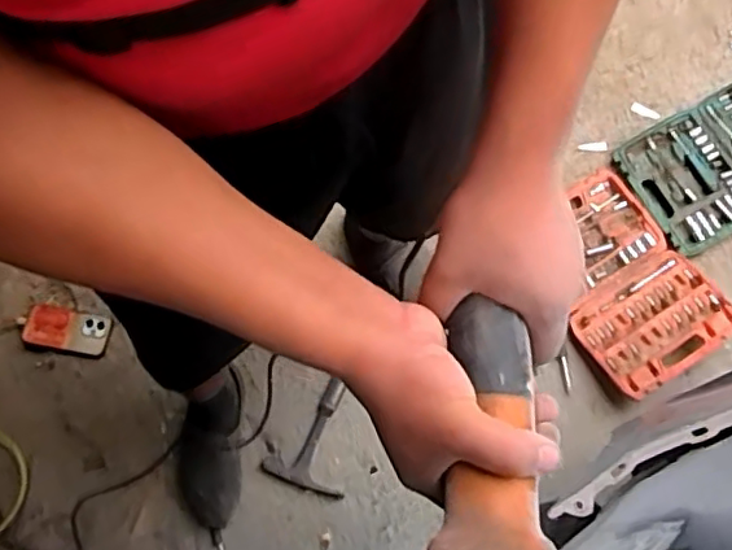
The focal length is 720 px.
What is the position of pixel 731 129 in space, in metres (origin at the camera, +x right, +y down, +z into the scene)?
(0.708, -0.280, 1.348)

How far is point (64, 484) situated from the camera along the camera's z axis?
131.2 centimetres

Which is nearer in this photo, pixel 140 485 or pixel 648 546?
pixel 648 546

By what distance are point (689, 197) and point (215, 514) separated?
1.025 m

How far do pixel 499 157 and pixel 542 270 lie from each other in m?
0.071

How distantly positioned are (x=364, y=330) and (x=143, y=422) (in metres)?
1.045

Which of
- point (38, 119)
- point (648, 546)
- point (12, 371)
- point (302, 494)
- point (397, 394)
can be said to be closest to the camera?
point (38, 119)

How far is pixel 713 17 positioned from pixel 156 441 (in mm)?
1386

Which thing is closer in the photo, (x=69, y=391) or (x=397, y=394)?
(x=397, y=394)

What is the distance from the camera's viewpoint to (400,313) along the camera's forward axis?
417mm

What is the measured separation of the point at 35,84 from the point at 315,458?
3.282ft

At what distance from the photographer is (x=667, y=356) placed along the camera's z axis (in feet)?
3.992

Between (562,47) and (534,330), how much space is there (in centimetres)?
16.4

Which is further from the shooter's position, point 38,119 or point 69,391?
point 69,391

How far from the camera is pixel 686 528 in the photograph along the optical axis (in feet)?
1.633

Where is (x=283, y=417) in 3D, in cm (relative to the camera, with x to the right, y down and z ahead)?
(-14.6, 25.8, 130.5)

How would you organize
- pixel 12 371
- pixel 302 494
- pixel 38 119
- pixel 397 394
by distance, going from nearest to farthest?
pixel 38 119 → pixel 397 394 → pixel 302 494 → pixel 12 371

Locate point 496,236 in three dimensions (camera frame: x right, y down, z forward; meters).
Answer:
(0.077, -0.022, 0.415)

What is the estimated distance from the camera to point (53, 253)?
36.6 cm

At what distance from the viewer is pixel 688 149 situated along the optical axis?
52.61 inches

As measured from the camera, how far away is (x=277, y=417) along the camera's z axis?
1303mm

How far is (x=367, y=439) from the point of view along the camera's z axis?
1.274 metres

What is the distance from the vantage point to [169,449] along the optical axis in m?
1.328
